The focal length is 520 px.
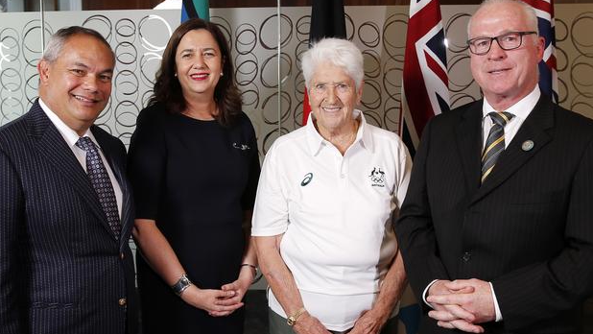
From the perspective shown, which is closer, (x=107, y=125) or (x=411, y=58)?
(x=411, y=58)

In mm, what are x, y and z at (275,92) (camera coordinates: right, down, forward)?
(-165, -595, 4182)

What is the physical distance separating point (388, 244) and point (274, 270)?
481 millimetres

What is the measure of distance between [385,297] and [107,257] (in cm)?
108

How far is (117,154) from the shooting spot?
6.93ft

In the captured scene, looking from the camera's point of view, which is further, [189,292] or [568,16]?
[568,16]

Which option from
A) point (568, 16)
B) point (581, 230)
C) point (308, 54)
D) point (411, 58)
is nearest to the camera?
point (581, 230)

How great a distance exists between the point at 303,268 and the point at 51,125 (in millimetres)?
1098

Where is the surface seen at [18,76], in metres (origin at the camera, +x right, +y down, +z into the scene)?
(-2.23, -0.73, 4.17)

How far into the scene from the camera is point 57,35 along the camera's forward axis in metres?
1.87

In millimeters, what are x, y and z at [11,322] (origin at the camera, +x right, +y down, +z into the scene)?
(-878, 478, 1610)

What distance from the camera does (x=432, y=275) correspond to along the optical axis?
71.9 inches

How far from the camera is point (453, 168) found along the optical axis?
1.83 meters

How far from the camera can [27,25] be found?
13.6ft

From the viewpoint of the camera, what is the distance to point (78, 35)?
1859 millimetres

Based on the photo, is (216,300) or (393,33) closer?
(216,300)

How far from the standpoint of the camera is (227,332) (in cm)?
248

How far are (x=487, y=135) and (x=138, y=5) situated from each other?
3290mm

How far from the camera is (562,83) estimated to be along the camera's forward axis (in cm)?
411

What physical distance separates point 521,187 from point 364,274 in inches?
28.7

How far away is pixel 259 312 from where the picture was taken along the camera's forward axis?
4390 mm

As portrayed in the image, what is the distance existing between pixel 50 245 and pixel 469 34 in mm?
1604

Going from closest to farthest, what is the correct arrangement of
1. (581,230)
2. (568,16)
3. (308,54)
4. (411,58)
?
(581,230), (308,54), (411,58), (568,16)
